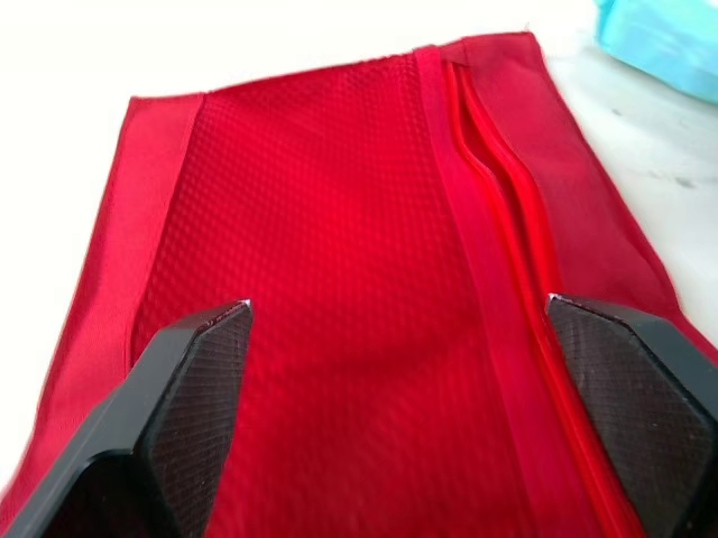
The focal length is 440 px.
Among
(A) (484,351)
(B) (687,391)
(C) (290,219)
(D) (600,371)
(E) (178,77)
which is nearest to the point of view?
(B) (687,391)

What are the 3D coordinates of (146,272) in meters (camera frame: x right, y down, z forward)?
(-0.070, 0.001, 0.143)

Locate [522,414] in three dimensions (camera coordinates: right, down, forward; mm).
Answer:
(35, 32, 97)

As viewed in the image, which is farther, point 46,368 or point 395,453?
point 46,368

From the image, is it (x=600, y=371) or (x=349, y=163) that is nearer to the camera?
(x=600, y=371)

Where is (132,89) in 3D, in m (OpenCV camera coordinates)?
(-0.119, -0.095, 0.227)

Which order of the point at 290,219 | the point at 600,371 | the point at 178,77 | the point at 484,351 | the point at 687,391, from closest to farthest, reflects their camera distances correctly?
the point at 687,391, the point at 600,371, the point at 484,351, the point at 290,219, the point at 178,77

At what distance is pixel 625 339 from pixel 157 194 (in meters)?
0.157

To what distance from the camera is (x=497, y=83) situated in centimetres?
17.6

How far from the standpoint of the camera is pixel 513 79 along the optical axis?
17.7cm

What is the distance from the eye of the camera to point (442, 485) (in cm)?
9.1

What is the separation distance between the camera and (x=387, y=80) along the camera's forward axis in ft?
0.611

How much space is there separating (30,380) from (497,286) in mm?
139

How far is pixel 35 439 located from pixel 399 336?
101 millimetres

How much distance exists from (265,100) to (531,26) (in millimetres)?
126

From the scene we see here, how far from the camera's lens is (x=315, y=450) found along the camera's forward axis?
9.7 centimetres

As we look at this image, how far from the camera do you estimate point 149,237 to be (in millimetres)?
153

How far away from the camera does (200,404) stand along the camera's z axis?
0.071 m

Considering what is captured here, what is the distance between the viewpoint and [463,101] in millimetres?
169

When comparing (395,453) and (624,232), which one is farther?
(624,232)

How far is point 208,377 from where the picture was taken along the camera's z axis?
0.074 m

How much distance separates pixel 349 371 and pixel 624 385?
5.8cm

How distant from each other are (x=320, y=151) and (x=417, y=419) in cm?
10.9
